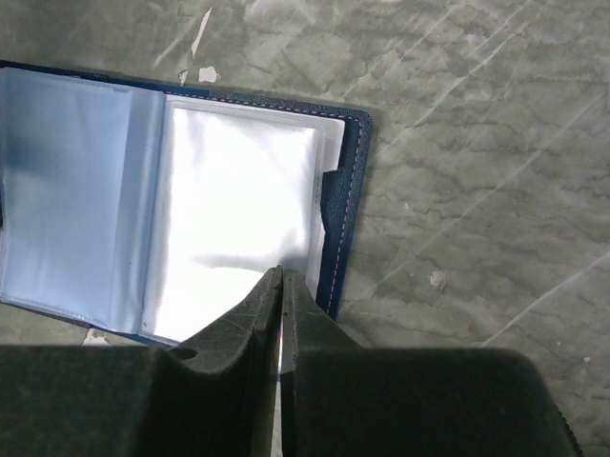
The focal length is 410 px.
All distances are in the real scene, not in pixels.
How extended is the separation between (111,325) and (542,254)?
165mm

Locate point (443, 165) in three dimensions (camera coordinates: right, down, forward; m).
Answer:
(0.047, -0.022, 0.141)

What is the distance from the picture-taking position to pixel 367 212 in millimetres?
148

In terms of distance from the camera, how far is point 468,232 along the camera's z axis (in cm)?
14.2

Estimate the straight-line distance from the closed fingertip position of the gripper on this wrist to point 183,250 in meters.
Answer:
0.042

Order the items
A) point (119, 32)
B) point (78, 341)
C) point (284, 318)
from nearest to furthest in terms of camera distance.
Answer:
point (284, 318) < point (119, 32) < point (78, 341)

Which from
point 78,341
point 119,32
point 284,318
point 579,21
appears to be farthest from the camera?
point 78,341

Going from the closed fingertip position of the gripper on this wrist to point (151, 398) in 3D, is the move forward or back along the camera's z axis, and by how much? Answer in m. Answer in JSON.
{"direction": "back", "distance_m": 0.117}

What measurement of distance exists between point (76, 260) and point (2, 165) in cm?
5.1

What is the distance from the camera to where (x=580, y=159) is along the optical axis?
13.2 centimetres

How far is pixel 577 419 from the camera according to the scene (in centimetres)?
14.4

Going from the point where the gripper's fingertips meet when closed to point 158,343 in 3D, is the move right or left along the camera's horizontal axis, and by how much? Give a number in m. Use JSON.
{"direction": "left", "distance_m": 0.053}

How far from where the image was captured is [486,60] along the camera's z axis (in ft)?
0.439

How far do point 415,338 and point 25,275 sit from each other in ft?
0.538

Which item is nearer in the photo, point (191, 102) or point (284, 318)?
point (284, 318)

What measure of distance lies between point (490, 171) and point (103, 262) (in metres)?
0.149

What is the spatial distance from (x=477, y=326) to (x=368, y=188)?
62 millimetres

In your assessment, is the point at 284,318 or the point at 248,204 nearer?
the point at 284,318

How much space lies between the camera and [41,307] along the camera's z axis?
177 millimetres

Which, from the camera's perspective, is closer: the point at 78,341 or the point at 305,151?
the point at 305,151

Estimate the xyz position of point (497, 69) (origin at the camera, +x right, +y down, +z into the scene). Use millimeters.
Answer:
(62, -52, 133)

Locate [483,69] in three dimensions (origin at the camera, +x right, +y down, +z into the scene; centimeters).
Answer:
(5.8, -5.2, 13.4)

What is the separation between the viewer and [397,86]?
0.140 meters

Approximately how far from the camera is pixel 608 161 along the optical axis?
131 mm

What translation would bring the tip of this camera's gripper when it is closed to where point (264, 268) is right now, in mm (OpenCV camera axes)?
(-7, -3, 6)

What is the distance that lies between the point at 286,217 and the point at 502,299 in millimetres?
81

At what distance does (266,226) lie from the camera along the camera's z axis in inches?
6.00
